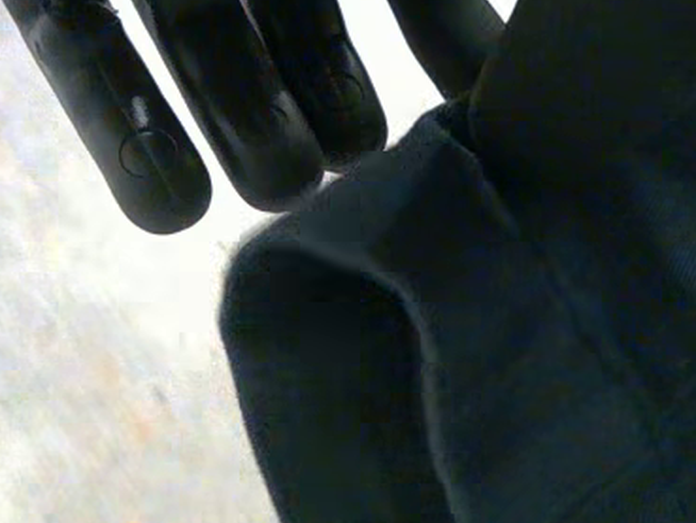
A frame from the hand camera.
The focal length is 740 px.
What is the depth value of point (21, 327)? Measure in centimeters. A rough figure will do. That's 78 centimeters.
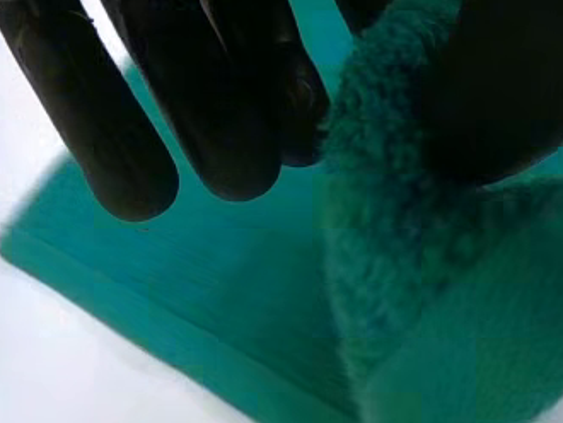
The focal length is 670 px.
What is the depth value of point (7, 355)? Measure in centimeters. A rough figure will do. That's 31 centimeters.
